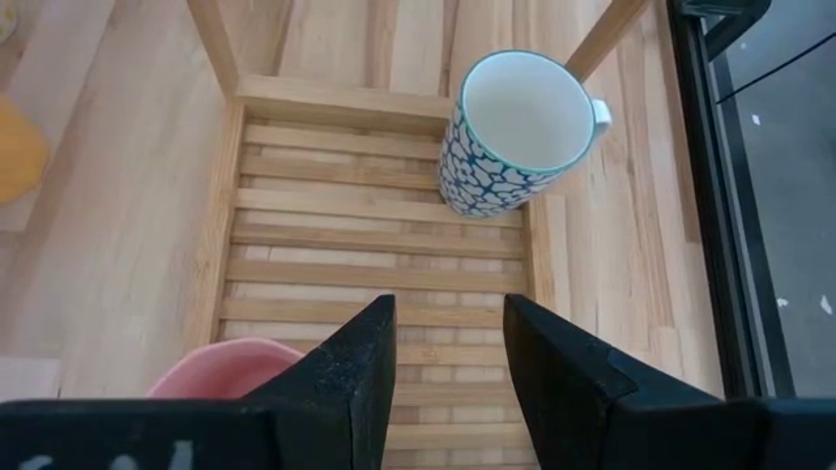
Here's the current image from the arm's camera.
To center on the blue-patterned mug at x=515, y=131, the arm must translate right.
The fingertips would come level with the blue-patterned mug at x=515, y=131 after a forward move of 16 cm.
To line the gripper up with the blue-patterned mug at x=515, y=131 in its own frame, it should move 5 cm right and 3 cm up.
